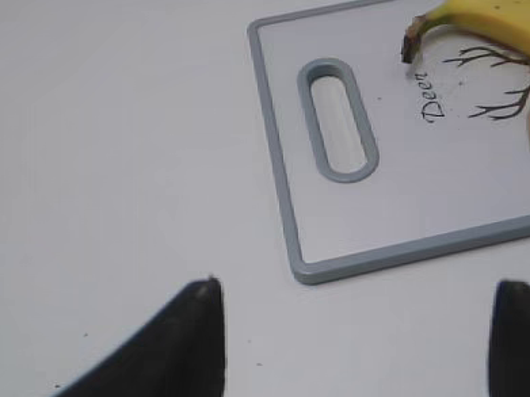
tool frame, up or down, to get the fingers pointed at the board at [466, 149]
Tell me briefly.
Move down.
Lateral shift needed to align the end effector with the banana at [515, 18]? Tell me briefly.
Roughly 0.113 m right.
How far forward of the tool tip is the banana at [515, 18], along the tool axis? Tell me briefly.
The banana at [515, 18] is 0.353 m ahead.
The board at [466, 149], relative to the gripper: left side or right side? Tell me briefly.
For the board at [466, 149], it's right.
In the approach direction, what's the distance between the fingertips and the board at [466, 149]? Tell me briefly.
0.292 m.
